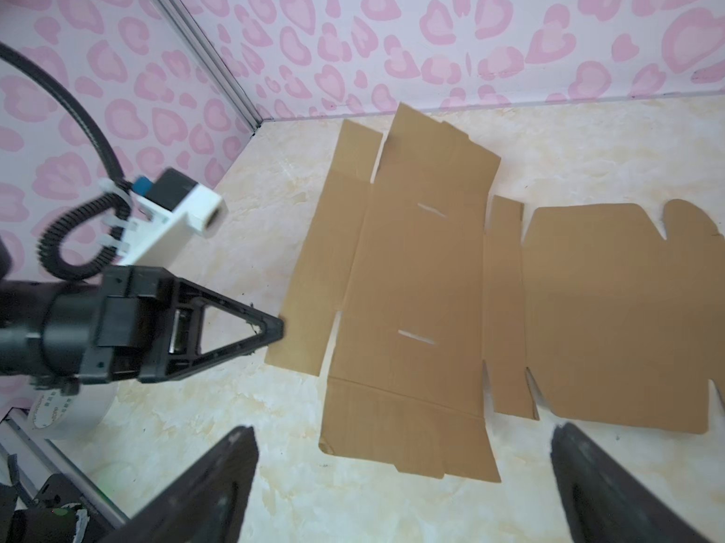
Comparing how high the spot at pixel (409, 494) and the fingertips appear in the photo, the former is lower.
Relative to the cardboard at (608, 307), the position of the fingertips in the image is lower.
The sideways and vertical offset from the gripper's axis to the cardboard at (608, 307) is 22.2 cm to the right and 10.1 cm down.
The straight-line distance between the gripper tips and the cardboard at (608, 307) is 32.4 cm.
